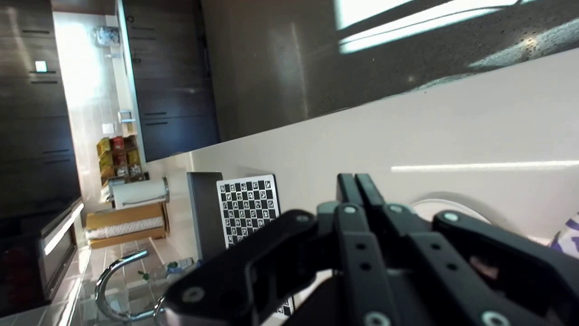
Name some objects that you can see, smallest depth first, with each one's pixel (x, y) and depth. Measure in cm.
1. black and white checkerboard: [247, 204]; 72.7 cm
2. plastic bottle: [167, 274]; 146.6 cm
3. paper towel roll: [125, 196]; 218.3 cm
4. cardboard box: [98, 220]; 232.8 cm
5. dark kitchen cabinet: [163, 138]; 266.1 cm
6. dark kitchen cabinet: [156, 98]; 266.7 cm
7. dark kitchen cabinet: [141, 21]; 267.0 cm
8. dark kitchen cabinet: [156, 58]; 270.1 cm
9. dark kitchen cabinet: [39, 182]; 281.8 cm
10. dark kitchen cabinet: [18, 56]; 285.0 cm
11. dark kitchen cabinet: [39, 138]; 286.4 cm
12. dark kitchen cabinet: [22, 18]; 288.2 cm
13. dark kitchen cabinet: [35, 97]; 288.3 cm

